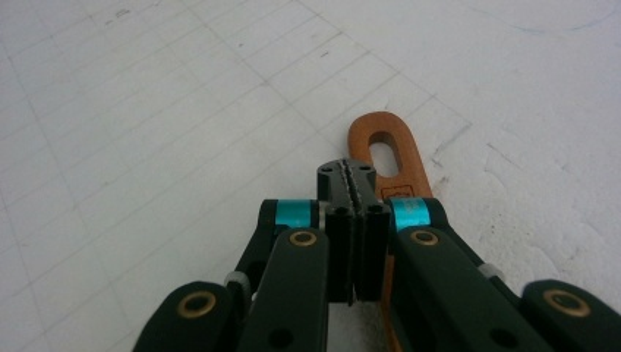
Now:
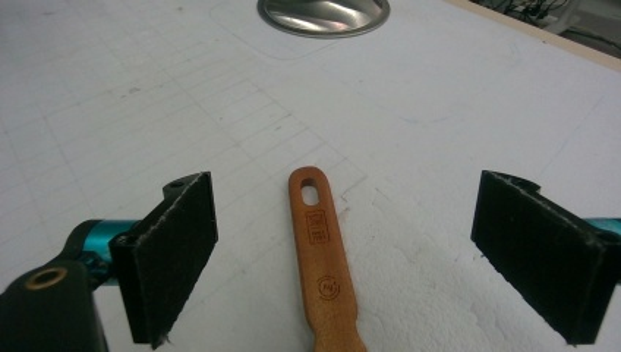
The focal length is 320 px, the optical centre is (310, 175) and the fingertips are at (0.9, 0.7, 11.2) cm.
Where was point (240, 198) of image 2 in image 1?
[275, 165]
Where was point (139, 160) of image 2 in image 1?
[131, 112]
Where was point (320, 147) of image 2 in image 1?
[390, 80]
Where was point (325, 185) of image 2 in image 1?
[409, 142]
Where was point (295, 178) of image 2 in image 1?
[358, 132]
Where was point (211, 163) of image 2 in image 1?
[229, 112]
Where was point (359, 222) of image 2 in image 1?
[466, 201]
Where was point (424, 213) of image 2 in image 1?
[576, 184]
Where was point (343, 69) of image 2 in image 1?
out of view
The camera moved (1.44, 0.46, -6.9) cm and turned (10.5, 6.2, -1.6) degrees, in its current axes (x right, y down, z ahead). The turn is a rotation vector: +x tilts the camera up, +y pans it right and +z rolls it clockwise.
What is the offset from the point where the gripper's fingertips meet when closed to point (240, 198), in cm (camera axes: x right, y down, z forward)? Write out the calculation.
In image 1: (275, 165)
Lens distortion: small
Corrected for the turn = (275, 165) rotated by (-10.5, -6.2, 1.6) degrees = (238, 223)
Shift in y = 223 - 198 = 25 px
Pixels from centre = 223 - 175 = 48 px
Depth = (focal length * move down - pixels from centre * move ahead) / shift = (320 * 0.46 - 48 * (-6.9)) / 25 = (147.2 - (-331.2)) / 25 = 478.4 / 25 = 19.1 cm
Right of the camera = (x - centre x) * depth / focal length = (240 - 310) * 19.1 / 320 = -4.2 cm
Down from the camera = (y - centre y) * depth / focal length = (198 - 175) * 19.1 / 320 = 1.4 cm
From the fingertips = (right, down, depth) - fingertips = (-4.2, 1.4, 19.1) - (0.9, 0.7, 11.2) = (-5.1, 0.7, 7.9) cm
Between the fingers? no
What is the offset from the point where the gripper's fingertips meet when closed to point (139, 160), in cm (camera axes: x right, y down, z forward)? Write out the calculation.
In image 1: (131, 112)
Lens distortion: small
Corrected for the turn = (131, 112) rotated by (-10.5, -6.2, 1.6) degrees = (88, 164)
Shift in x = 88 - 139 = -51 px
Pixels from centre = 88 - 310 = -222 px
Depth = (focal length * move right - pixels from centre * move ahead) / shift = (320 * 1.44 - (-222) * (-6.9)) / (-51) = (460.8 - 1531.8) / (-51) = -1071 / (-51) = 21.0 cm
Right of the camera = (x - centre x) * depth / focal length = (139 - 310) * 21.0 / 320 = -11.2 cm
Down from the camera = (y - centre y) * depth / focal length = (160 - 175) * 21.0 / 320 = -1.0 cm
From the fingertips = (right, down, depth) - fingertips = (-11.2, -1.0, 21.0) - (0.9, 0.7, 11.2) = (-12.1, -1.7, 9.8) cm
Between the fingers? no
